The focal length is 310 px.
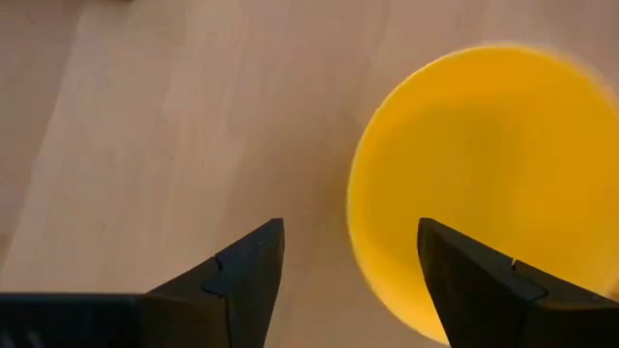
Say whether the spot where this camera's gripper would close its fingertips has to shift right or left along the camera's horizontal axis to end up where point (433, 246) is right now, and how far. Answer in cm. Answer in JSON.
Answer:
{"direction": "right", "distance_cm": 2.3}

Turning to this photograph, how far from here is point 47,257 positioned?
6.52 inches

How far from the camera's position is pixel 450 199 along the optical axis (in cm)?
15.7

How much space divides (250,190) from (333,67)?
8.5cm

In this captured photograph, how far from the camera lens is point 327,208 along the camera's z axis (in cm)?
17.8

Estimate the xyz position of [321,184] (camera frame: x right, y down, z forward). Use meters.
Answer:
(0.005, 0.004, 0.179)

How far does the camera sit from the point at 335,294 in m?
0.176

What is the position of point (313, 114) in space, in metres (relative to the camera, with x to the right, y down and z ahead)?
(0.001, -0.036, 0.180)

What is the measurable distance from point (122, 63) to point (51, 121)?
4.9cm

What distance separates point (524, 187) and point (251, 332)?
0.146 m

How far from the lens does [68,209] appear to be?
168mm

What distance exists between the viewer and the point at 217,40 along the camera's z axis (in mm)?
176

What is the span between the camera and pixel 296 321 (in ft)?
0.580

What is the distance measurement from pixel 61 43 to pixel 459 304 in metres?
0.212

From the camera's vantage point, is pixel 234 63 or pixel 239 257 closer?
pixel 239 257

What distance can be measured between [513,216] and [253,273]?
14.1 cm

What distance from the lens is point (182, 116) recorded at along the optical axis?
17.5 cm

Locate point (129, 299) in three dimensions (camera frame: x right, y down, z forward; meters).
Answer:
(-0.020, 0.014, 0.034)

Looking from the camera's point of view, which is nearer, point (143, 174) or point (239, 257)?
point (239, 257)

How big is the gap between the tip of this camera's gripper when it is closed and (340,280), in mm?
77

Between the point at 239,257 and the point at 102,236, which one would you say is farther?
the point at 102,236

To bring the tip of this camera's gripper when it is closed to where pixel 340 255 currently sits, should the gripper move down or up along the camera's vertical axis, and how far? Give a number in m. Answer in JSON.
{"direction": "down", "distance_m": 0.026}

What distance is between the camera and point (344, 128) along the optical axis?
179 millimetres

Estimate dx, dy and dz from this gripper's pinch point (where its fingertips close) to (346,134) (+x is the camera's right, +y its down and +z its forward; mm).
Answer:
(9, -43, 68)

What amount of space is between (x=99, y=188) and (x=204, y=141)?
6.2 centimetres
